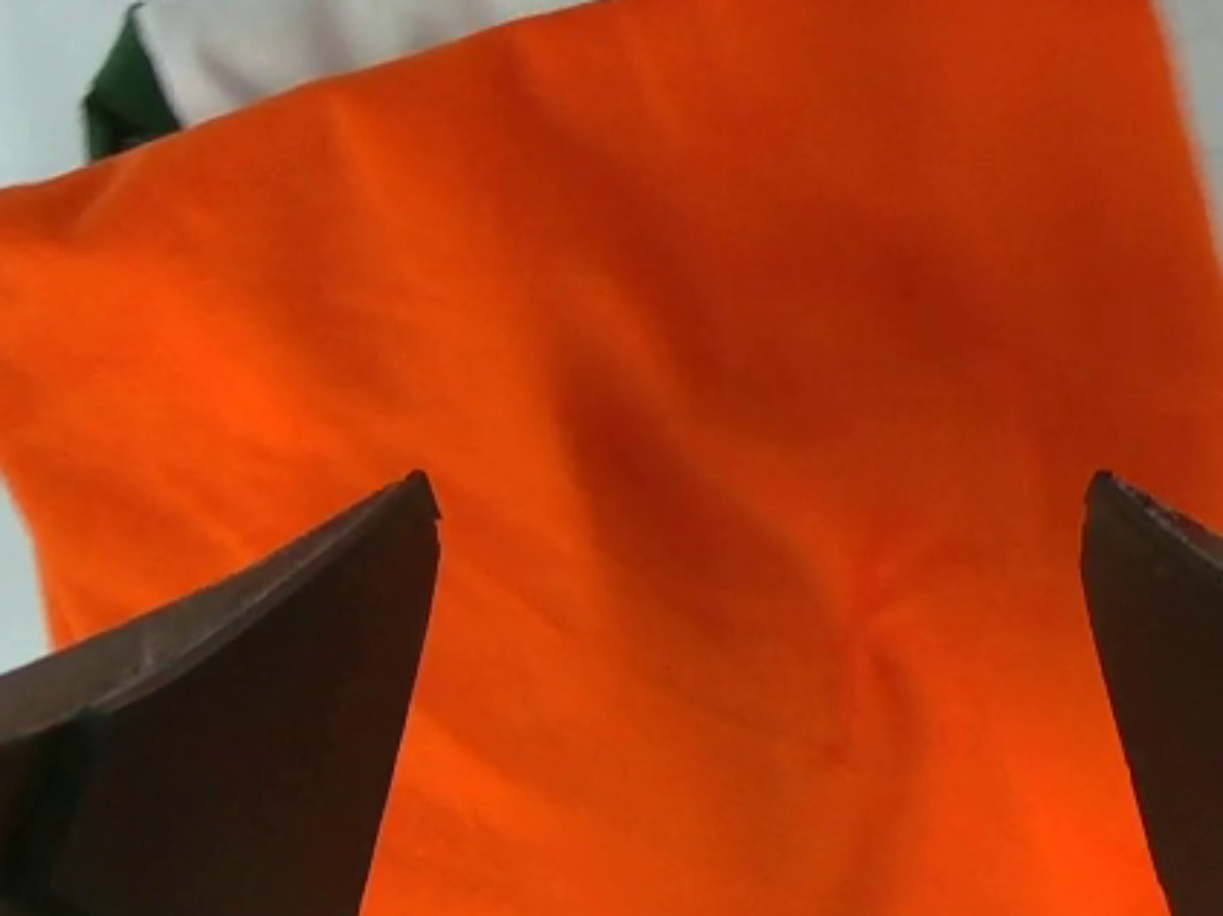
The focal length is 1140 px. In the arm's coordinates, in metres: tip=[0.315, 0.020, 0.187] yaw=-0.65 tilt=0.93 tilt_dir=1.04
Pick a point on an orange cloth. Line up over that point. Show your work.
Orange cloth: at (760, 285)
Spot straight below the gripper: (858, 458)
Gap right in the image ~ -0.007 m
Gap up in the image ~ 0.035 m
Image right, in the arm's axes = (cos(yaw), sin(yaw)) = (cos(-0.65), sin(-0.65)) = (0.796, -0.605)
Image up, in the arm's axes = (-sin(yaw), cos(yaw)) = (0.605, 0.796)
Move = gap right * image right + gap up * image up = -0.007 * (0.796, -0.605) + 0.035 * (0.605, 0.796) = (0.016, 0.032) m
New position = tip + move = (0.315, 0.020) + (0.016, 0.032) = (0.331, 0.052) m
Distance to move = sqrt(0.016**2 + 0.032**2) = 0.036 m
Lined up before moving (within 0.02 m)? 0.036 >= 0.02, so no
